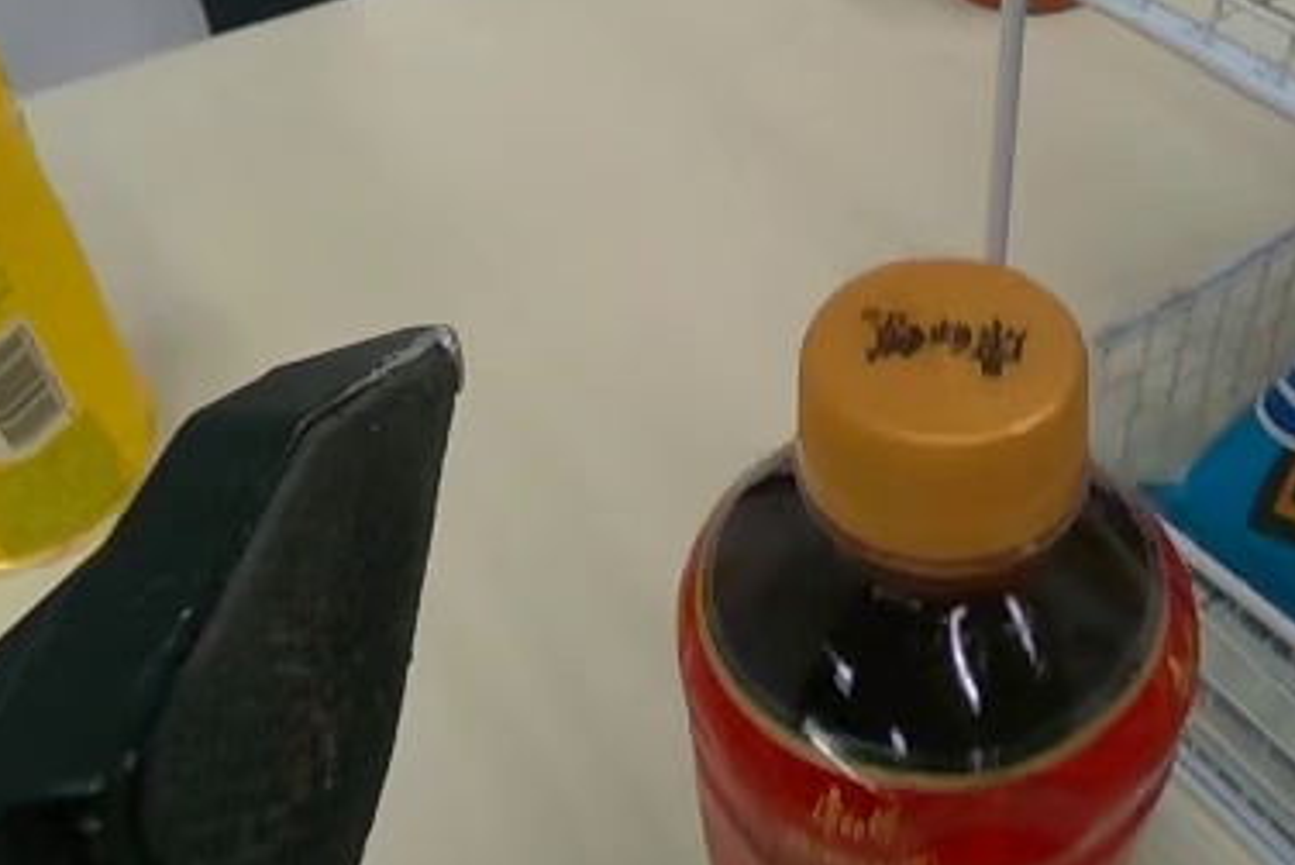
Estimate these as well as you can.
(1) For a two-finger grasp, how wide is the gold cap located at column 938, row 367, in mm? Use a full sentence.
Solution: The breadth of the gold cap located at column 938, row 367 is about 29 mm.
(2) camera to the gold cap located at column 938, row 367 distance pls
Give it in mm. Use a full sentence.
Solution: Seen from the camera, the gold cap located at column 938, row 367 lies at a depth of 137 mm.
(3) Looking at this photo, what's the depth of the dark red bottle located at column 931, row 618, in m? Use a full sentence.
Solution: The dark red bottle located at column 931, row 618 lies at roughly 0.147 m from the camera.
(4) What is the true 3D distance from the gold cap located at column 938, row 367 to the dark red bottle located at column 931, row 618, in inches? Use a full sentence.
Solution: In the real scene, the gold cap located at column 938, row 367 and the dark red bottle located at column 931, row 618 are separated by 1.2 in, point to point.
